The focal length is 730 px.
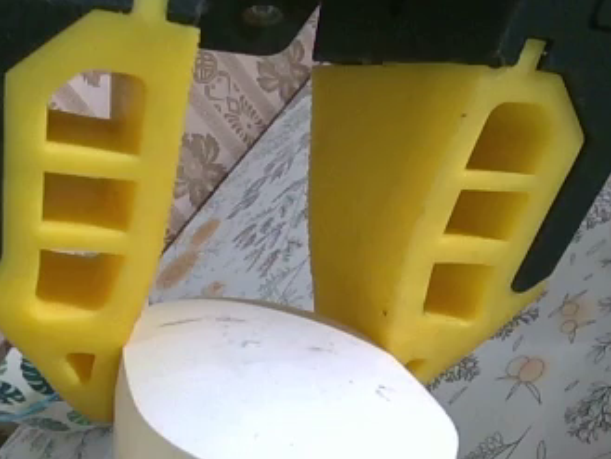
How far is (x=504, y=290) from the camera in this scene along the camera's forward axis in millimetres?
109

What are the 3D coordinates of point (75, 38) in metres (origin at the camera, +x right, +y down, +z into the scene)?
(-0.023, -0.019, 0.071)

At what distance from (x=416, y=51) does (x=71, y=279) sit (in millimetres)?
57

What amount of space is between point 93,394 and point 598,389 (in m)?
0.204

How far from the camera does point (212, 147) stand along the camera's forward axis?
0.630 m

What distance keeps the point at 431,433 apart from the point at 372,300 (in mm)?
30

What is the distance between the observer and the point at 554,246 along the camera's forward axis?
4.21 inches

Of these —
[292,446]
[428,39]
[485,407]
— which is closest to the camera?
[292,446]

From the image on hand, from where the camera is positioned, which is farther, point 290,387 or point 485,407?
point 485,407

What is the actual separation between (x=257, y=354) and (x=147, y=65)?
4.0 centimetres

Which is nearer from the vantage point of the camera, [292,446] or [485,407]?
[292,446]

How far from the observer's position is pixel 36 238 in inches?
3.25

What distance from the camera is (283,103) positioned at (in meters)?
0.682

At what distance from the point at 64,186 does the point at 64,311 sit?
16 mm

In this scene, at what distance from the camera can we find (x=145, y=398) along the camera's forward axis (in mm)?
81

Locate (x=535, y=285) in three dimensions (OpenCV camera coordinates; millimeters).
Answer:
(34, 8, 110)

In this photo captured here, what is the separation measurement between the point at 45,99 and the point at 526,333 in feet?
0.824

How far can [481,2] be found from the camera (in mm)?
91

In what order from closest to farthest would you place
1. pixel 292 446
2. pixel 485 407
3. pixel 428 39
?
pixel 292 446 < pixel 428 39 < pixel 485 407

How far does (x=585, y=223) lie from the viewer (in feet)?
1.051

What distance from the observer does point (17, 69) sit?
0.233 ft

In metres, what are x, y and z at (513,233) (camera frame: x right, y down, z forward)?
(0.028, 0.001, 0.104)
